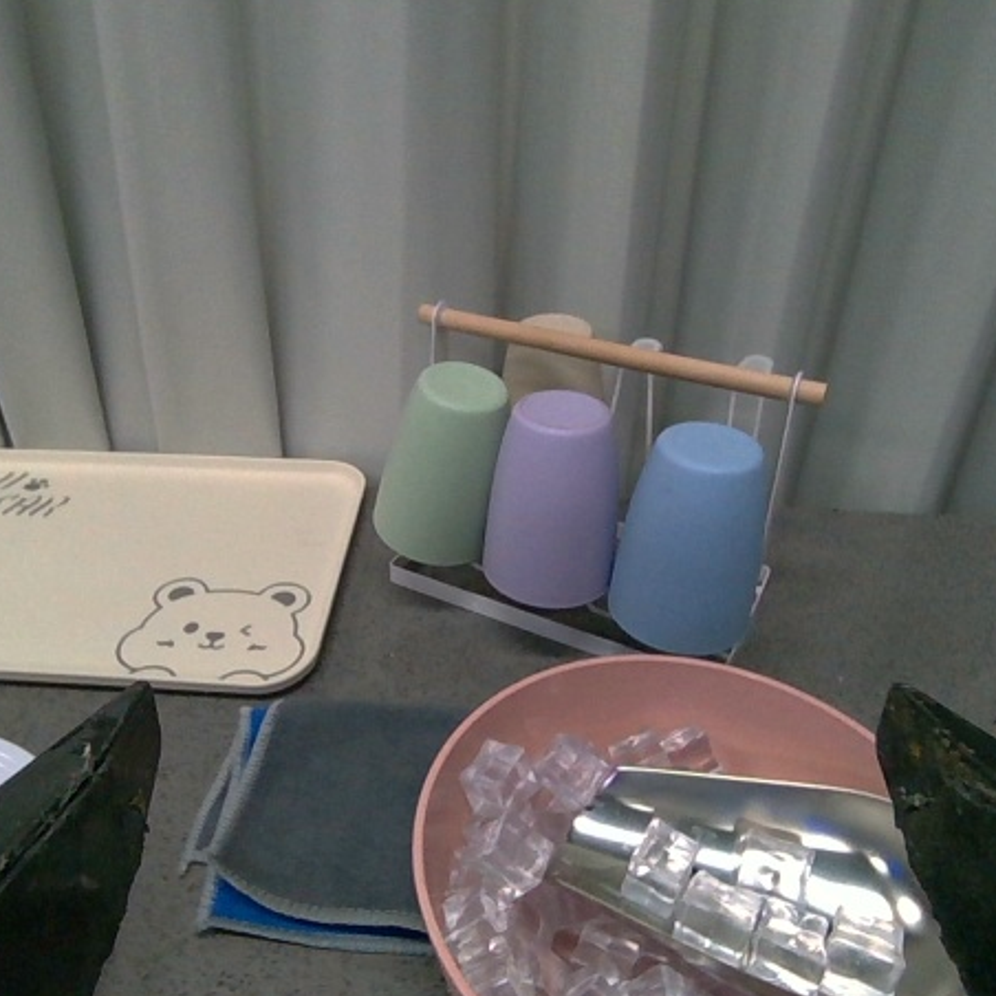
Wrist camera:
Sideways move to line up with the scoop at (x=693, y=853), please.
Answer:
right by 9 centimeters
By how much should the gripper move forward to bring its tips level with the scoop at (x=693, y=853)?
Answer:
14 centimeters
